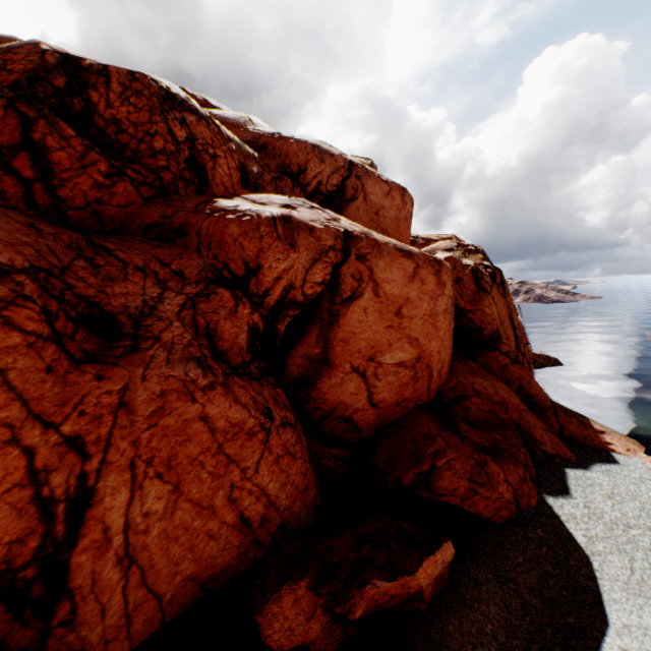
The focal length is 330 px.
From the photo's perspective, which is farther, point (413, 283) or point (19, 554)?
point (413, 283)

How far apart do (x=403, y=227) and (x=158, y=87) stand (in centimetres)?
2275

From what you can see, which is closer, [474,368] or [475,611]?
[475,611]

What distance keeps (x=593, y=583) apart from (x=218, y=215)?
1965 cm

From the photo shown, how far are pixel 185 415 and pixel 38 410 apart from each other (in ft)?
11.5

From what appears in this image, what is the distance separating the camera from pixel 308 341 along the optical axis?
16.2m

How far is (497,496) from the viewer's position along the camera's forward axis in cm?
1365

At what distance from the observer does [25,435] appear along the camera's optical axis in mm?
7324

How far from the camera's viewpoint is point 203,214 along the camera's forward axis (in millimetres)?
14094

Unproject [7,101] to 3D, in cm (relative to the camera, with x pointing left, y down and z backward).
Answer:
(1173, -828, -1202)

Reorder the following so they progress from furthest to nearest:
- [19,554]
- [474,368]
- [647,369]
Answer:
[647,369] > [474,368] > [19,554]

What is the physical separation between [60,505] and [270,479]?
5.83 metres

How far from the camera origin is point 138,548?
881 cm

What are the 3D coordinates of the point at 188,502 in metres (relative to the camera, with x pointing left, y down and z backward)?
(4.12, 5.34, -9.80)

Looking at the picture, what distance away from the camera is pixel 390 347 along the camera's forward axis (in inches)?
687

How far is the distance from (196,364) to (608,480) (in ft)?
69.0

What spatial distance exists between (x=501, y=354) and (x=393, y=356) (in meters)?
12.2

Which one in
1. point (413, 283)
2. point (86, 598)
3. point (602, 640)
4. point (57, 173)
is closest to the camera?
point (86, 598)

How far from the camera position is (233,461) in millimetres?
10750

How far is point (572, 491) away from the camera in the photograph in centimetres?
1520

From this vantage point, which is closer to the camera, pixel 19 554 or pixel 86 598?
pixel 19 554

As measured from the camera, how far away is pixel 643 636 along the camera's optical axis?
9633 mm

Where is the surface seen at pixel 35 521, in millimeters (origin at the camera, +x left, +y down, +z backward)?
(6615, 4460, -7414)
